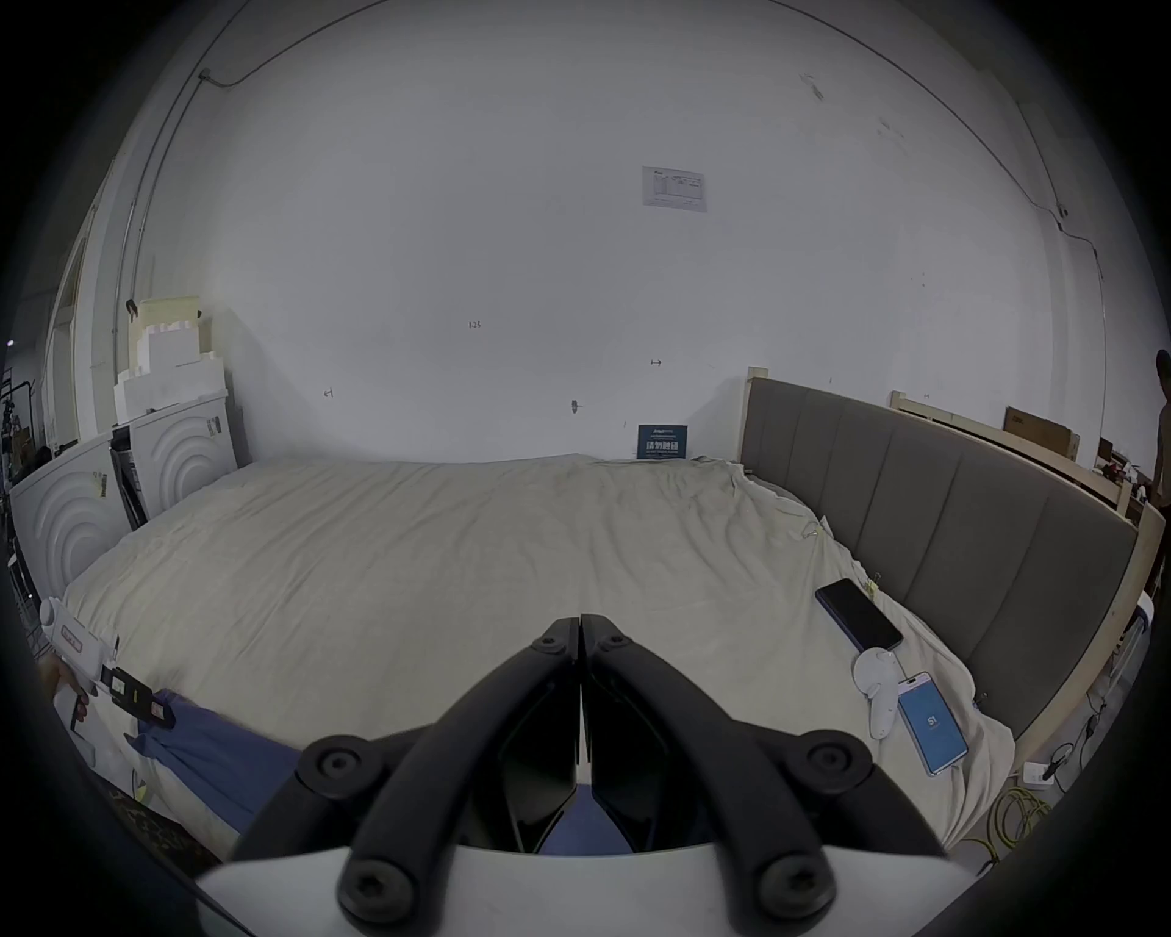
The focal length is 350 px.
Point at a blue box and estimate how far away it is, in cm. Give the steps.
Location: (656, 440)
Edge pixels: (638, 441), (686, 441)
Size in pixels = 686 − 638 = 48 px
Actual size ≈ 17.7 cm
Depth = focal length × actual size ÷ size in pixels = 350 × 17.7 ÷ 48 = 129.1 cm
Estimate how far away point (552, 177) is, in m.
0.89
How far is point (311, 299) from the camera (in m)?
0.98
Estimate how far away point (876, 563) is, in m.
0.46
